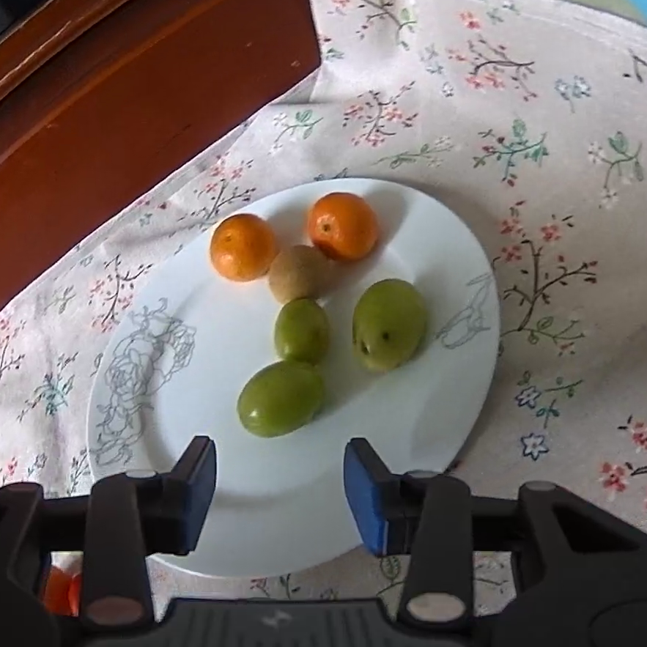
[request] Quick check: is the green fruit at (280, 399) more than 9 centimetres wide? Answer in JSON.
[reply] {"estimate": false}
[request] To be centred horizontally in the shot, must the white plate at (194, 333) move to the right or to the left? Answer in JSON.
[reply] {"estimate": "right"}
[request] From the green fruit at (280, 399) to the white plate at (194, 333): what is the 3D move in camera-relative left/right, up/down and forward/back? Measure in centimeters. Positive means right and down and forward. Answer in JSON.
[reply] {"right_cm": -4.4, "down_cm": -2.3, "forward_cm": 7.8}
